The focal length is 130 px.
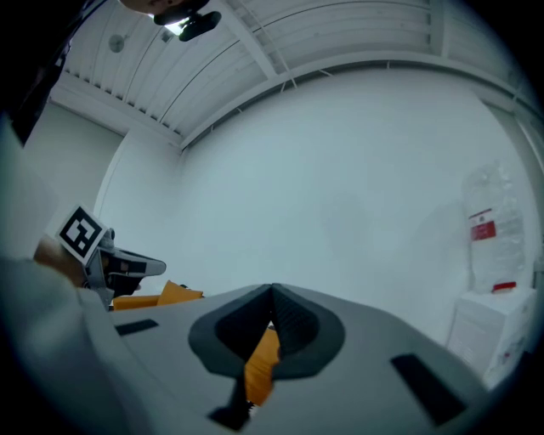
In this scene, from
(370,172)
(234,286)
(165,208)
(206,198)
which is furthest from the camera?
(165,208)

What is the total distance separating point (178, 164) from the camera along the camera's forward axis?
174.3 cm

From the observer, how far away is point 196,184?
1.30 meters

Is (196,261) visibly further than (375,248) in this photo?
Yes

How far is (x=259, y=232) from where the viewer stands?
76.7cm

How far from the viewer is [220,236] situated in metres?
0.92

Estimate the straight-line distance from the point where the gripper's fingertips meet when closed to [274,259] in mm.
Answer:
603

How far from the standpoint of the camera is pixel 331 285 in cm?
51.5

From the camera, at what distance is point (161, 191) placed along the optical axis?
1.51 m

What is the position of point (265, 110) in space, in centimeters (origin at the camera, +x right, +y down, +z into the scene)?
(-7.4, -106.7, 104.9)

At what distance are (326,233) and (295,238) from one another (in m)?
0.16

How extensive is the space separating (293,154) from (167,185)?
1.93 m

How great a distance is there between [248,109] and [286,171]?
1.14 metres

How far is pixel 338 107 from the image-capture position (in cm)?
69.4

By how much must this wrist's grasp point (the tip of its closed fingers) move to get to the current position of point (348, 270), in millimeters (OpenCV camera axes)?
(346, 183, 391)

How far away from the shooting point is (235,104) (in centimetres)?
115.4

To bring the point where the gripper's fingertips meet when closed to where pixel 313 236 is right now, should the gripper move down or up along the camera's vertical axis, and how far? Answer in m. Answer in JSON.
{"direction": "down", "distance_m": 0.041}

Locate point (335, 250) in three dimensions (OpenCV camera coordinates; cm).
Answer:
(29.0, 15.1, 54.9)

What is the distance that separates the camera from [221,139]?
1290mm

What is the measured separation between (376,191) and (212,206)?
1.17 metres

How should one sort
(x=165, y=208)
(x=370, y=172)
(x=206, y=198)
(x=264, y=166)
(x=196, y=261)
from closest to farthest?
(x=370, y=172), (x=264, y=166), (x=196, y=261), (x=206, y=198), (x=165, y=208)

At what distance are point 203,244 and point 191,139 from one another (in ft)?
5.65

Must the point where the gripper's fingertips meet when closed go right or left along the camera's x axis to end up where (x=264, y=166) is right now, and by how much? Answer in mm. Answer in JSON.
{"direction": "left", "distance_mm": 52}

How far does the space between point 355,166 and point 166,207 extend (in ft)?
7.33

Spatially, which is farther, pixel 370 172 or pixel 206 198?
pixel 206 198

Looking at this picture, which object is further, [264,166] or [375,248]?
[264,166]

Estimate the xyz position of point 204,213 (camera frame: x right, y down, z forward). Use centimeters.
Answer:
(-63.1, -3.8, 109.0)
